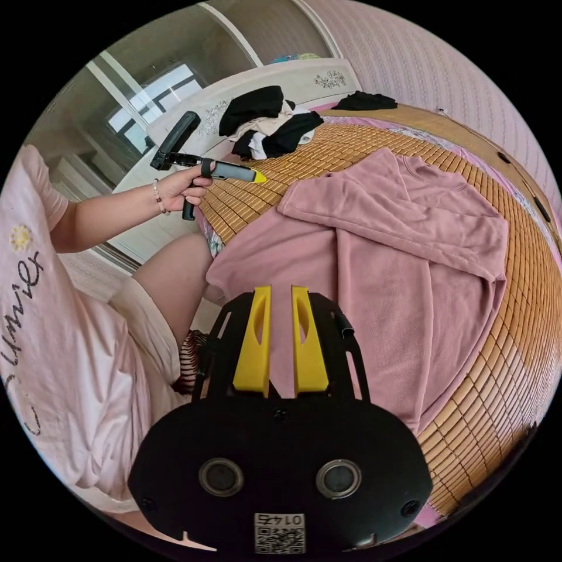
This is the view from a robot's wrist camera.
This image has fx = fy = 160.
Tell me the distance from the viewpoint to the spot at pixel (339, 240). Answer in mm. 248mm
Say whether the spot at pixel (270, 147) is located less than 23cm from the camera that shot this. Nope
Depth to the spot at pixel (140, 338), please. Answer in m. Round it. 0.22m
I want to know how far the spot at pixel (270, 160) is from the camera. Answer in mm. 515mm
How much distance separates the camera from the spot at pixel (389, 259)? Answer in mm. 208mm
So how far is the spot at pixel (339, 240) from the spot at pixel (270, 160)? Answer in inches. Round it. 20in
